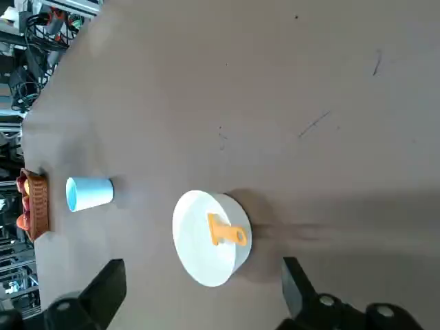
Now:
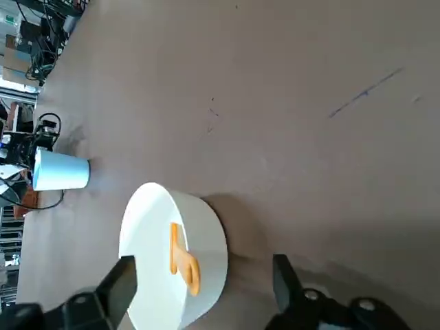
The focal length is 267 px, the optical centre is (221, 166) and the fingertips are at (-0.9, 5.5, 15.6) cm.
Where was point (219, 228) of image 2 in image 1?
[243, 211]
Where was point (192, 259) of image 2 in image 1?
[238, 227]
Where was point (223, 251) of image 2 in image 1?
[247, 224]
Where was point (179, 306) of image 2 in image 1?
[230, 258]
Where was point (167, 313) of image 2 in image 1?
[218, 269]
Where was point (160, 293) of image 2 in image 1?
[209, 259]
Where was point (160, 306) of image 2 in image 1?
[212, 266]
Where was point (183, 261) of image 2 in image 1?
[229, 231]
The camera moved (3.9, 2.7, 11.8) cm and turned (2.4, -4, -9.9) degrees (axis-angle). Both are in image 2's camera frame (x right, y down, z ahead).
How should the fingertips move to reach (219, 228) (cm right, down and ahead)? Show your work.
Match in image 1: (243, 211)
Lens distortion: small
Corrected for the turn = (243, 211) rotated by (-2.4, 4, 9.9) degrees = (253, 228)
Disparity in x = 253 - 219 = 34 px
Pixels from centre = 253 - 221 = 32 px
Depth = (focal length * move right - pixels from centre * move ahead) / disparity = (267 * 3.9 - 32 * 11.8) / 34 = (1041.3 - 377.6) / 34 = 663.7 / 34 = 19.5 cm
Right of the camera = (x - centre x) * depth / focal length = (219 - 221) * 19.5 / 267 = -0.1 cm
Down from the camera = (y - centre y) * depth / focal length = (228 - 166) * 19.5 / 267 = 4.5 cm
From the fingertips = (right, down, depth) - fingertips = (-0.1, 4.5, 19.5) - (-0.9, 5.5, 15.6) = (0.8, -1.0, 3.9) cm
Between the fingers? no
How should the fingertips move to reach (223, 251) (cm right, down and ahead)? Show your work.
Match in image 1: (247, 224)
Lens distortion: small
Corrected for the turn = (247, 224) rotated by (-2.4, 4, 9.9) degrees = (255, 242)
Disparity in x = 255 - 223 = 32 px
Pixels from centre = 255 - 221 = 34 px
Depth = (focal length * move right - pixels from centre * move ahead) / disparity = (267 * 3.9 - 34 * 11.8) / 32 = (1041.3 - 401.2) / 32 = 640.1 / 32 = 20.0 cm
Right of the camera = (x - centre x) * depth / focal length = (223 - 221) * 20.0 / 267 = 0.1 cm
Down from the camera = (y - centre y) * depth / focal length = (251 - 166) * 20.0 / 267 = 6.4 cm
From the fingertips = (right, down, depth) - fingertips = (0.1, 6.4, 20.0) - (-0.9, 5.5, 15.6) = (1.0, 0.9, 4.4) cm
Between the fingers? no
